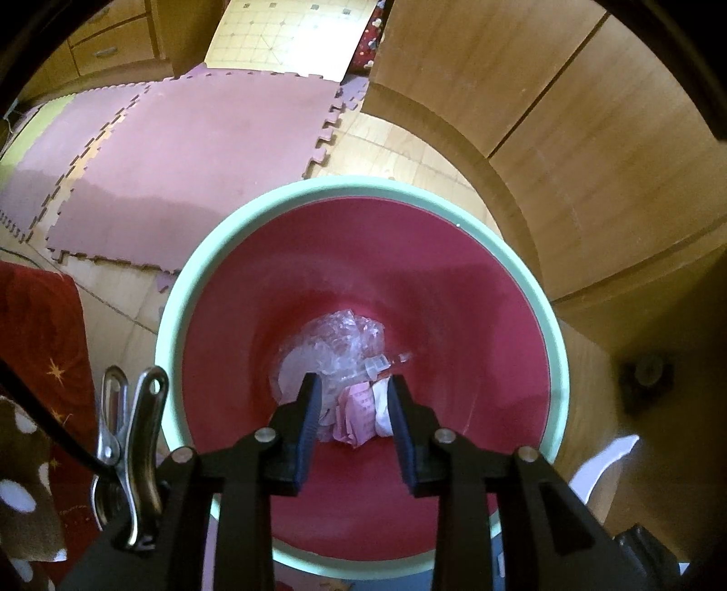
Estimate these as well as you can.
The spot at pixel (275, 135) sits 17.0 inches from the camera.
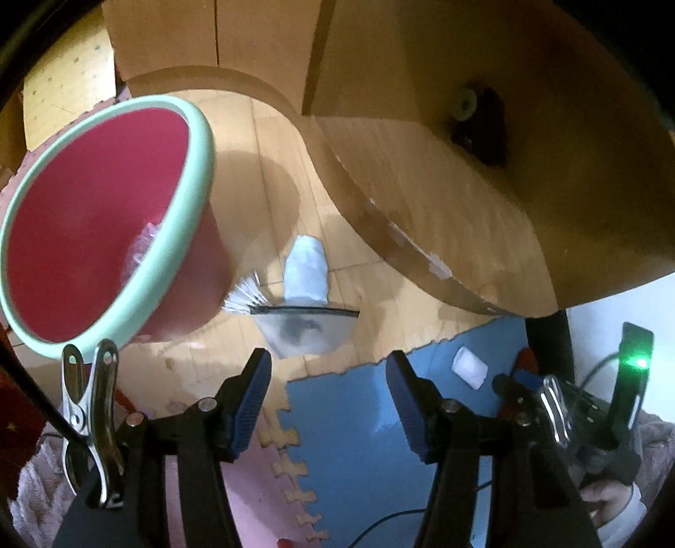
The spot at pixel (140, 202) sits 10.9 inches from the camera.
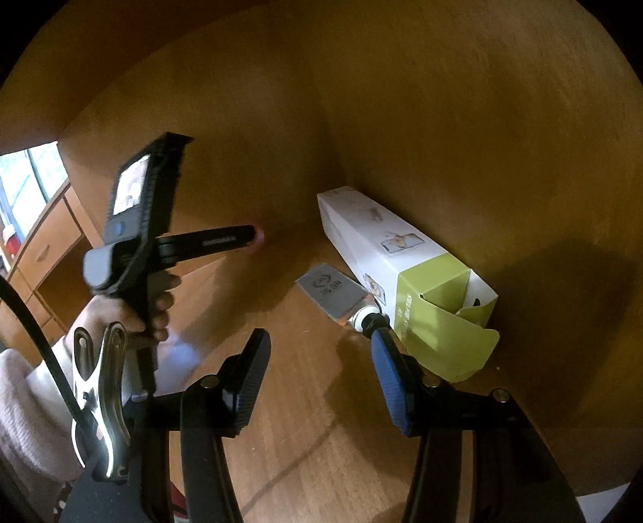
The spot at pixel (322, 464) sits 4.5 inches from the camera.
